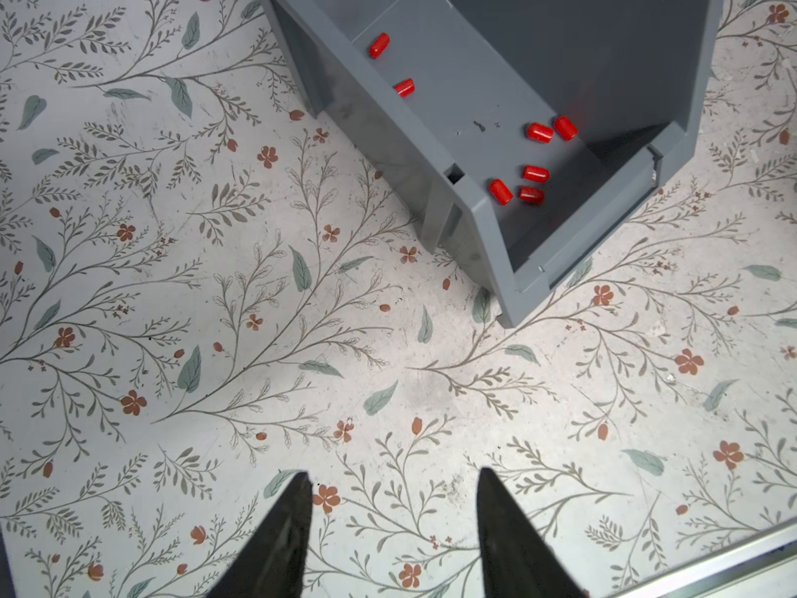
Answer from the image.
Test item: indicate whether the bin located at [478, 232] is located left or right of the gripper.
right
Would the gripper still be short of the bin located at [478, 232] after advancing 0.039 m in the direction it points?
yes
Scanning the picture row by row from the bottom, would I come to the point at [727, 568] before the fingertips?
yes
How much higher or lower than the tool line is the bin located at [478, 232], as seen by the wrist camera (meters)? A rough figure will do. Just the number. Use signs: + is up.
0.04
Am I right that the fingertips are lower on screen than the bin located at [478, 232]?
yes
